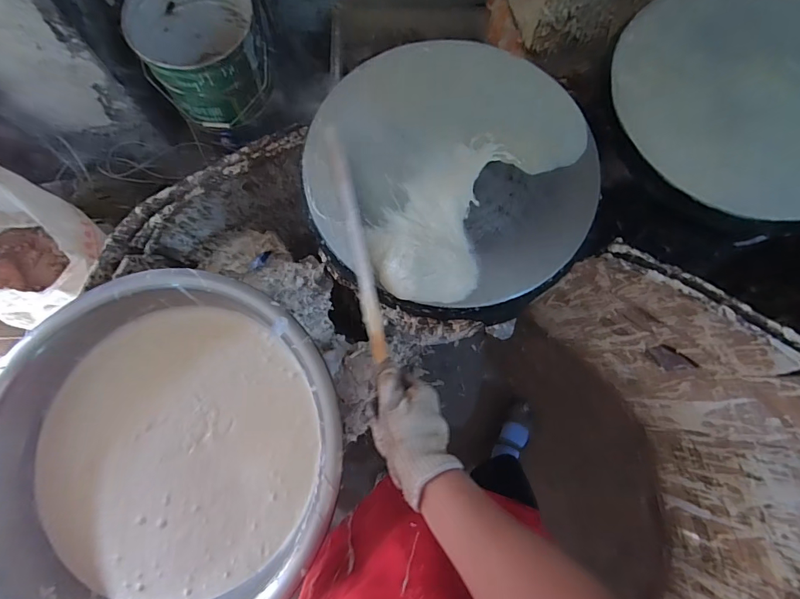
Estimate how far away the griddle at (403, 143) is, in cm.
54.9
